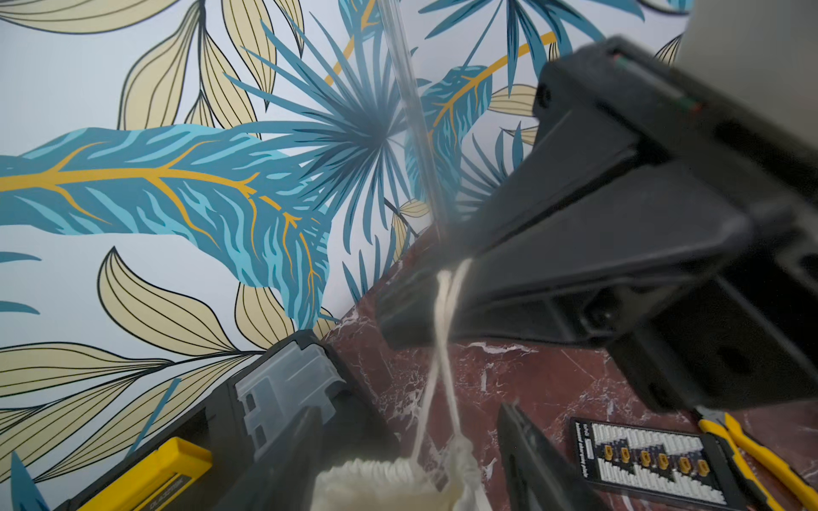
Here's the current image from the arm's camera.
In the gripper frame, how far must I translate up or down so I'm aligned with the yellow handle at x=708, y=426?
down: 23.1 cm
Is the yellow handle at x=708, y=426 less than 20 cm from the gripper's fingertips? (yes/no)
no
